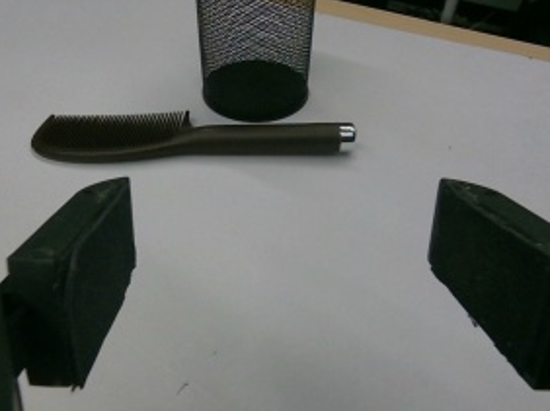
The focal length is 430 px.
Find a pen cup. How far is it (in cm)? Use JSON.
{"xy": [264, 6], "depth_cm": 25.1}
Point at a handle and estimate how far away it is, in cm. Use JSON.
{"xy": [289, 139], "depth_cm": 26.9}
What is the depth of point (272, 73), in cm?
28.6
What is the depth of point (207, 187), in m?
0.258
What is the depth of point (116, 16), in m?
0.447
